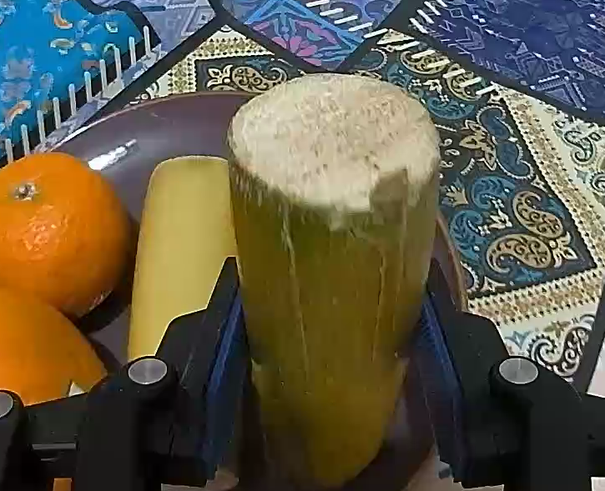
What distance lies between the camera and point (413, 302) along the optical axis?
93 mm

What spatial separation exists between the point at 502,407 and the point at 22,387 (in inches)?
4.11

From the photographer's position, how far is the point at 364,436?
11.9cm

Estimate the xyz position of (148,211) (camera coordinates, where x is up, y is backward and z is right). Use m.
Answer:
(0.011, -0.172, -0.053)

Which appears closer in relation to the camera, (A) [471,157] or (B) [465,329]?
(B) [465,329]

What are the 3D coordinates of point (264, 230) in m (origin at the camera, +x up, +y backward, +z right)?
(0.002, -0.079, -0.006)

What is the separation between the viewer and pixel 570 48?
10.01 inches

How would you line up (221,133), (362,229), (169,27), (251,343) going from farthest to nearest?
(169,27)
(221,133)
(251,343)
(362,229)

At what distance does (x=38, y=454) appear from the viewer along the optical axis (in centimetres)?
7.1

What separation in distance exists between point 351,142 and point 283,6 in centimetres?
22.7

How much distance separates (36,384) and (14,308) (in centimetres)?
2.3

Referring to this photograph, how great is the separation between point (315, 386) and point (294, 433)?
0.024 m

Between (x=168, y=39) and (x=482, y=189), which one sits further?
(x=168, y=39)

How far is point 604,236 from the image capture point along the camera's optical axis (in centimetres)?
19.8

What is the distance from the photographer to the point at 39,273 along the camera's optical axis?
0.149 m

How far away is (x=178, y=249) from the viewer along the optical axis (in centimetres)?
16.0

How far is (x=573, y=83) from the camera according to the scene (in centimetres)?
24.6

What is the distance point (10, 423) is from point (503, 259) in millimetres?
179

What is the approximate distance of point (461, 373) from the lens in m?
0.081

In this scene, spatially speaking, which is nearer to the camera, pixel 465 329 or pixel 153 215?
pixel 465 329

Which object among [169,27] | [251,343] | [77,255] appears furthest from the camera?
[169,27]

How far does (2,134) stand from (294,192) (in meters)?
0.188

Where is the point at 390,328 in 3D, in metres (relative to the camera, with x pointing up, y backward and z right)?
(-0.016, -0.093, 0.016)
